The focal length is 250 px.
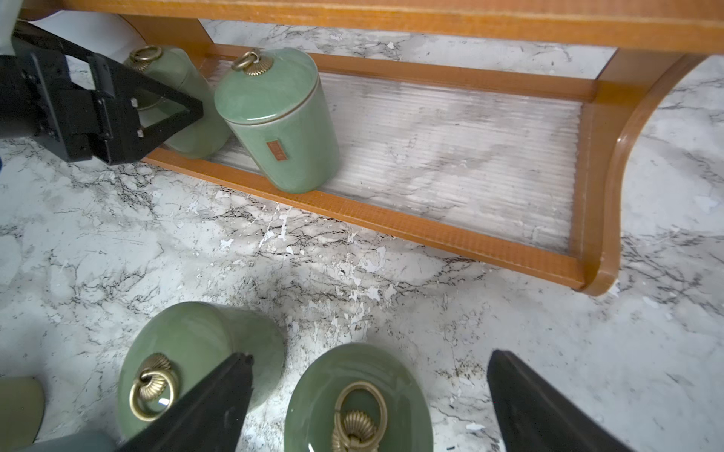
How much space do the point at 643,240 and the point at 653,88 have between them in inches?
4.34

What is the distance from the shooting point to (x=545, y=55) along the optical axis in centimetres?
28.3

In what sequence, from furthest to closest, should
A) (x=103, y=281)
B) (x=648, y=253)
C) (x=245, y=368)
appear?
(x=103, y=281) → (x=648, y=253) → (x=245, y=368)

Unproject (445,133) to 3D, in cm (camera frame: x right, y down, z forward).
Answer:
(8.6, -9.0, 26.8)

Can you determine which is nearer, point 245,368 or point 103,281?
point 245,368

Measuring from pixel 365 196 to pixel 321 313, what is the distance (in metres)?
0.11

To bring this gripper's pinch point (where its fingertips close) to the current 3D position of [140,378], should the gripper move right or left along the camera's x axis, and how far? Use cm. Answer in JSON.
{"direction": "left", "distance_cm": 12.4}

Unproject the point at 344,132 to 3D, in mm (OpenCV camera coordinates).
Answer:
(-22, -99, 290)

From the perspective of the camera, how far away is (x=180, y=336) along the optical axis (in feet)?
0.49

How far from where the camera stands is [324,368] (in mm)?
135

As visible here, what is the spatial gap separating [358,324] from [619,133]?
23.8 centimetres

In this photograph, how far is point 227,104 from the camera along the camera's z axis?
0.579ft

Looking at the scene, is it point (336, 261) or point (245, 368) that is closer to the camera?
point (245, 368)

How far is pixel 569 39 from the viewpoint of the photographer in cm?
9.0

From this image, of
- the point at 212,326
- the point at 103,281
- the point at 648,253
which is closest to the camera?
the point at 212,326

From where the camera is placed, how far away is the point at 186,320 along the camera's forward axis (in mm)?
154

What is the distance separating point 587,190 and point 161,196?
43.7cm

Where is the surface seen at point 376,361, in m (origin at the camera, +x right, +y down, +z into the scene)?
(0.007, 0.068, 0.135)

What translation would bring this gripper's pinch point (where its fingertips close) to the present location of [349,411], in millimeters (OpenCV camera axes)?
(-12, 32, 25)

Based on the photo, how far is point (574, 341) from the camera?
0.19 metres

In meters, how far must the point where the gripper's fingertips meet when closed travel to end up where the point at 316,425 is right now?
0.05

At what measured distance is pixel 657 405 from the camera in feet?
0.55

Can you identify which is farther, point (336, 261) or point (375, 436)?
point (336, 261)

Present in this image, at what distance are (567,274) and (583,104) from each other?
0.584 ft

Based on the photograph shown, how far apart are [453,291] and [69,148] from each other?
294mm

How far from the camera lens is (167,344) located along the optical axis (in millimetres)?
146

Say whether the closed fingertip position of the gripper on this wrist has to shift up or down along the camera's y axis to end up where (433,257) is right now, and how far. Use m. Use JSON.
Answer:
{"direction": "up", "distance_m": 0.023}
